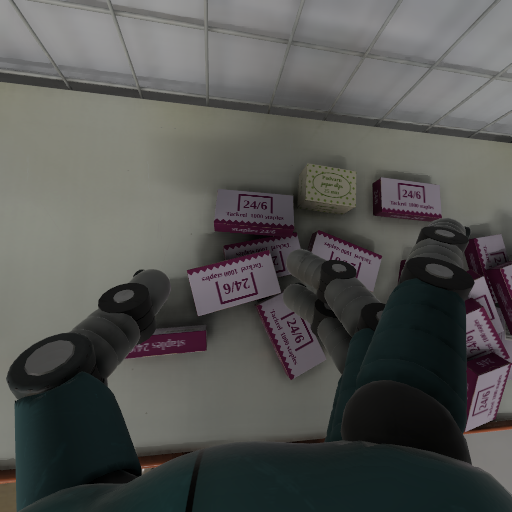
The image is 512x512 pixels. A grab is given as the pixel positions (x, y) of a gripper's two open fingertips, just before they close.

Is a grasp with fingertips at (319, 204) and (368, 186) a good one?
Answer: No

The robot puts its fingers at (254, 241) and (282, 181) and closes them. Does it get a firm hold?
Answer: No

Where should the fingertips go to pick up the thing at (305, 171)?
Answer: [[322, 222], [323, 164]]

